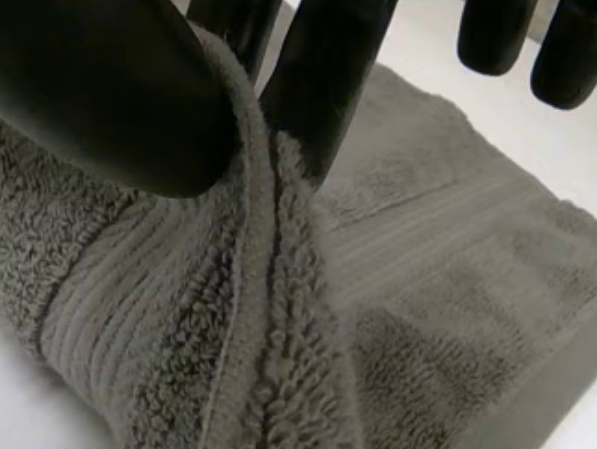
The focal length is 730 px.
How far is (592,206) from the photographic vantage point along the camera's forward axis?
1.507 feet

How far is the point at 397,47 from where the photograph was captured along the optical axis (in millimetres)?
536

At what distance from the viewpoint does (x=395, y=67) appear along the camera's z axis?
0.502 m

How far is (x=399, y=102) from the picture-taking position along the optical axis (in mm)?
449

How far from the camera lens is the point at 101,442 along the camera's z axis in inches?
8.78

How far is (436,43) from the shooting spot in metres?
0.579

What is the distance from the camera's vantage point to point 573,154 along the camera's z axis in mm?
509
